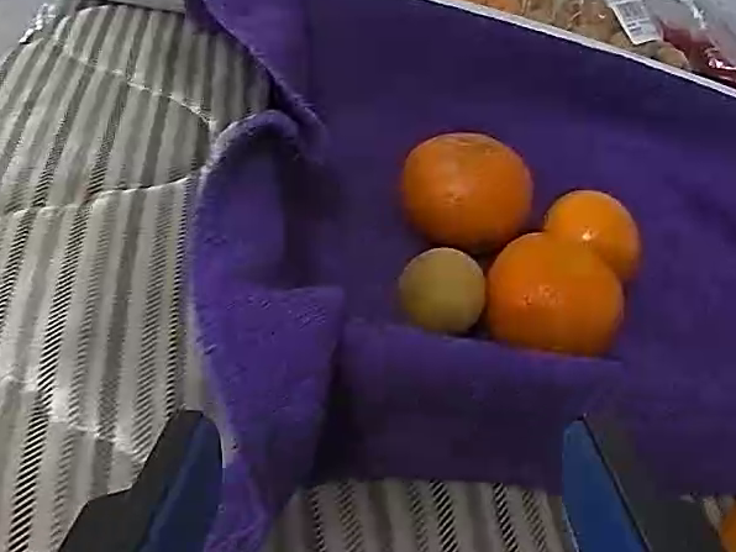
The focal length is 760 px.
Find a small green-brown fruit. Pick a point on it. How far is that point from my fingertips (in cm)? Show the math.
Where the fingertips would meet: pixel (390, 430), depth ≈ 13.1 cm
Small green-brown fruit: pixel (440, 290), depth ≈ 19.8 cm
Forward = object depth - fingertip depth = 19.8 - 13.1 = 6.7 cm
Right of the fingertips ≈ 1.3 cm
Down from the fingertips ≈ -2.0 cm
Total distance = √(forward² + right² + down²) = √(6.7² + 1.3² + (-2.0)²) = 7.1 cm
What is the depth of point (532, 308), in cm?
19.7
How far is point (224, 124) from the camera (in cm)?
27.1
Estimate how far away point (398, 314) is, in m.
0.20
